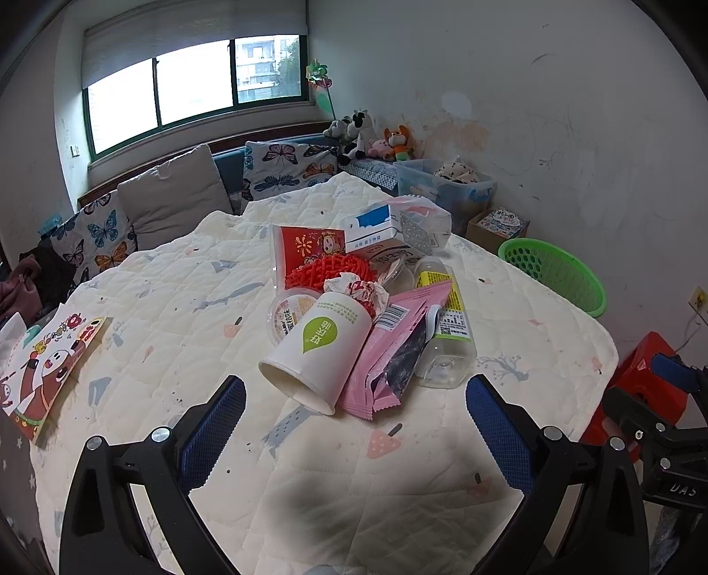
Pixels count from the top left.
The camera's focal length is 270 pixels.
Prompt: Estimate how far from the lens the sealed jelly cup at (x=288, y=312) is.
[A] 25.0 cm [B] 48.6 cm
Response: A

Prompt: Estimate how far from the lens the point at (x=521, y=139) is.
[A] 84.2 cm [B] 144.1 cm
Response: A

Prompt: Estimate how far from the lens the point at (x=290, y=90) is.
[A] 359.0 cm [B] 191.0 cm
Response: B

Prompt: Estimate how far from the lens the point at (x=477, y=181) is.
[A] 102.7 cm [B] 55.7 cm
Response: A

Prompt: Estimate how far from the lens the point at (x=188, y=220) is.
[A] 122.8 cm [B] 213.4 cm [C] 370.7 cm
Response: A

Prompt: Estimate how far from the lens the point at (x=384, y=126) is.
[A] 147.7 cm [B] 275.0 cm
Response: A

